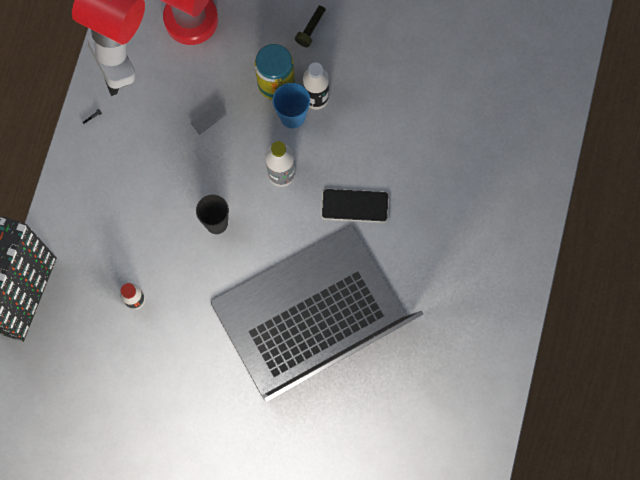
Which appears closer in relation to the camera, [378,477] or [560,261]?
[378,477]

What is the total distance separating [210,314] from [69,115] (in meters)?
0.548

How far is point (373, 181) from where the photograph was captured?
8.871 ft

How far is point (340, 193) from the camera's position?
8.823 ft

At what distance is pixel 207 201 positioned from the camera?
2.612 meters

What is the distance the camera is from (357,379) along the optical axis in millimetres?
2596

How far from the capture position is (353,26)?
2795mm

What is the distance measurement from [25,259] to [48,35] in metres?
1.407

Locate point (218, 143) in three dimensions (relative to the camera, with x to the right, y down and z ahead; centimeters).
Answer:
(-22.1, -21.0, 272.9)

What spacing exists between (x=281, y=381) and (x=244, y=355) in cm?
9.4

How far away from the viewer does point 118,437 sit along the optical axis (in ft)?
8.435

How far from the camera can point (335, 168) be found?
2712 mm

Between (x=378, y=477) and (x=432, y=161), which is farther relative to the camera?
(x=432, y=161)

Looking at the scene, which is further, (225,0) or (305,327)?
(225,0)

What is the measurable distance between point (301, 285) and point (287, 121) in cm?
35.2

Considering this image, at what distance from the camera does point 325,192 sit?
269.0 centimetres

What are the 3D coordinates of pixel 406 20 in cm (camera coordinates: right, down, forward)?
(19.3, -49.0, 279.8)
